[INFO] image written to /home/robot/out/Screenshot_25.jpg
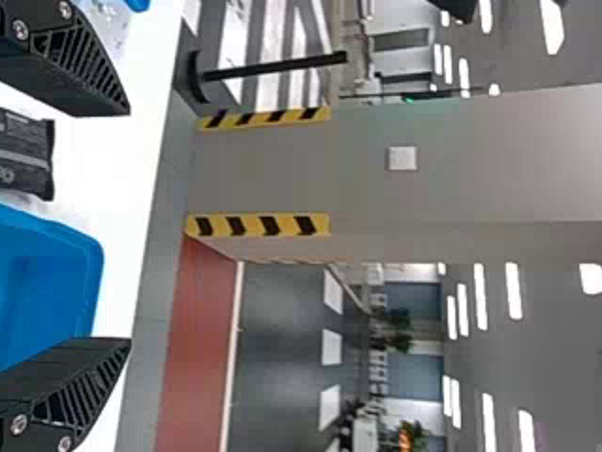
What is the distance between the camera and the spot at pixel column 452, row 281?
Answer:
10.09 meters
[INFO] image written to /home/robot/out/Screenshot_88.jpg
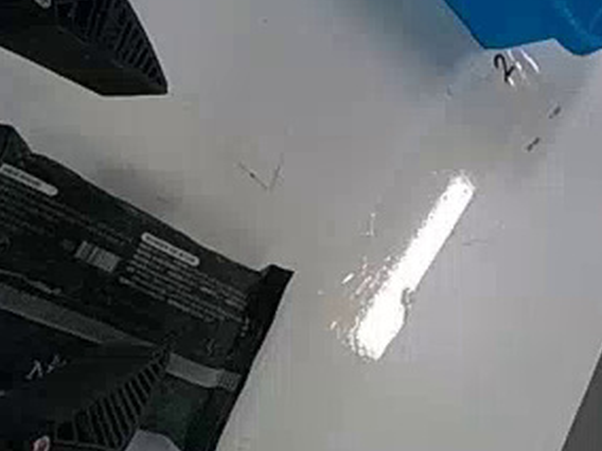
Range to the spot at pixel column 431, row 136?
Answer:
0.27 meters
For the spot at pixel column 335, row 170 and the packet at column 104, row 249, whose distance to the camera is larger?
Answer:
the spot at pixel column 335, row 170
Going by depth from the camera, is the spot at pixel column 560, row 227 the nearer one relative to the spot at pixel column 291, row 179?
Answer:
no
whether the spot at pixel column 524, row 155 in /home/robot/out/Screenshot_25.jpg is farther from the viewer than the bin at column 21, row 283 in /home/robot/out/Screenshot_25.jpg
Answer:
yes
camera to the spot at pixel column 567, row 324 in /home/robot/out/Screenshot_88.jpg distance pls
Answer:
0.30 meters
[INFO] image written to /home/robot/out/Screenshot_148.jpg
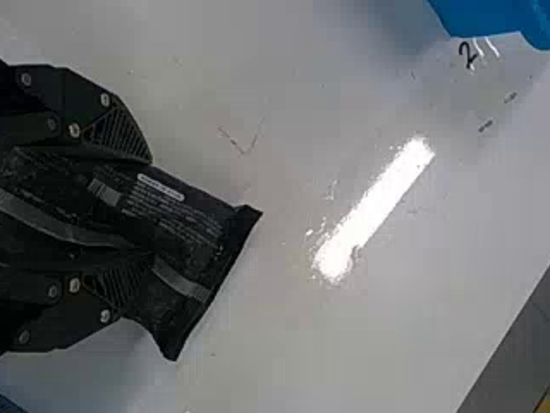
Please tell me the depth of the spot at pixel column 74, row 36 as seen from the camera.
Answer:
0.18 meters
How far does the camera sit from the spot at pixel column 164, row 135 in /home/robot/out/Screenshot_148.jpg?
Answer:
0.19 meters
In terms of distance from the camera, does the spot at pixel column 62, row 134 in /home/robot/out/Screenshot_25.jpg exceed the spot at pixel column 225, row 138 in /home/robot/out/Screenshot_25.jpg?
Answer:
no
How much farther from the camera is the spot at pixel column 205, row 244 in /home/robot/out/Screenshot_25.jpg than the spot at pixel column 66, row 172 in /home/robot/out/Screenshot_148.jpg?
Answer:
2.28 meters
